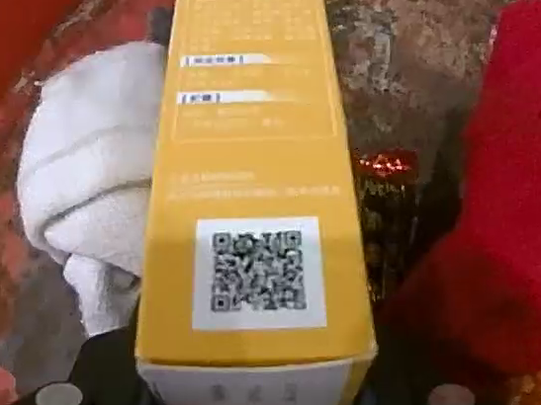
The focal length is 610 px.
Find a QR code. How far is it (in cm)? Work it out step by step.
Location: (260, 275)
Opposite edges: (212, 272), (304, 269)
Size in the image = sqrt((304 - 212)^2 + (272 - 269)^2) = 92 px
Actual size ≈ 1.3 cm
Distance from the camera = focal length * actual size / size in the image = 610 * 1.3 / 92 = 8.6 cm
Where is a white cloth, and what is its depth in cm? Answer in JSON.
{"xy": [84, 172], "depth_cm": 12.6}
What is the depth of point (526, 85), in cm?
10.2
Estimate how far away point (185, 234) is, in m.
0.084
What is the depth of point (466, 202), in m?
0.104
